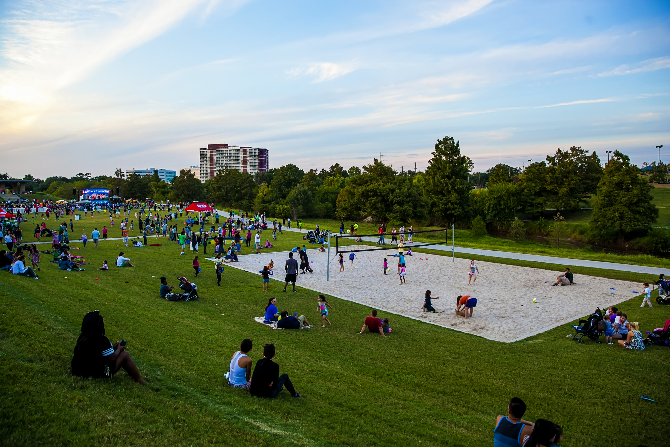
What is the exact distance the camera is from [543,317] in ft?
47.0

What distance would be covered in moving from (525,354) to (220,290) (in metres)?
12.1

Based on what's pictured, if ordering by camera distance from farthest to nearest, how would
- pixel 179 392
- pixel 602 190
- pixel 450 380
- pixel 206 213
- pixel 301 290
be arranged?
pixel 206 213
pixel 602 190
pixel 301 290
pixel 450 380
pixel 179 392

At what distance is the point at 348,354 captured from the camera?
1001 centimetres

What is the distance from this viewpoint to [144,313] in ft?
39.6

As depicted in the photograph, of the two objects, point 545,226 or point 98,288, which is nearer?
point 98,288

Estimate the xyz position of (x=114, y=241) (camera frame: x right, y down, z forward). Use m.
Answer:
(-18.22, 1.49, 33.06)

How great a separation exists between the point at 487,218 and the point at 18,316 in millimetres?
65458

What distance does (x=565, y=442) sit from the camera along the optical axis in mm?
6133

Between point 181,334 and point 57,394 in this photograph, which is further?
point 181,334

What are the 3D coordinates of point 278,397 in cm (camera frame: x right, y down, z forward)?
(-98, 304, 696)

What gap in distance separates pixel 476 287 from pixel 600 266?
1092cm

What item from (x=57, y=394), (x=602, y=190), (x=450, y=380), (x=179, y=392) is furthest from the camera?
(x=602, y=190)

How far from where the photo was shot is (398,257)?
2777 cm

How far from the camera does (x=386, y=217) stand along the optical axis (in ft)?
163

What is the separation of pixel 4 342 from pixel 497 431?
26.4 ft

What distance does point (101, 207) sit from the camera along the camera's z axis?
2788 inches

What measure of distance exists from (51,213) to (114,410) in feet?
215

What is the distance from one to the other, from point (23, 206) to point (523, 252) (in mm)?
74991

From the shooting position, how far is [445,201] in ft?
190

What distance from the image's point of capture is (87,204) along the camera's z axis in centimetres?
7400

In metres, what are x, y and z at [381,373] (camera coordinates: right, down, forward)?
(1.02, 3.32, 8.86)

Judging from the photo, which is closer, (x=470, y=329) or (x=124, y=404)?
(x=124, y=404)
